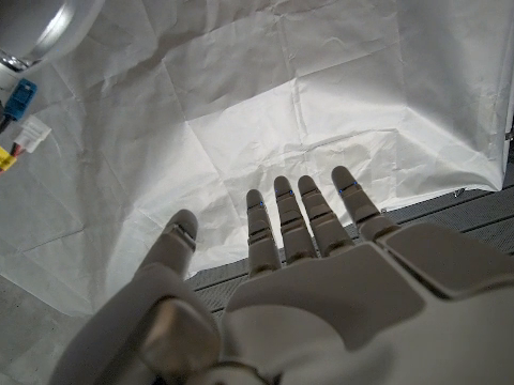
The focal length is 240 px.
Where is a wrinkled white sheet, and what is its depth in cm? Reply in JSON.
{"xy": [215, 95], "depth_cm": 49.6}
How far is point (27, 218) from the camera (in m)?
0.72
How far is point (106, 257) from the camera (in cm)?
77.6
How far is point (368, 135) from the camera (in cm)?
61.1
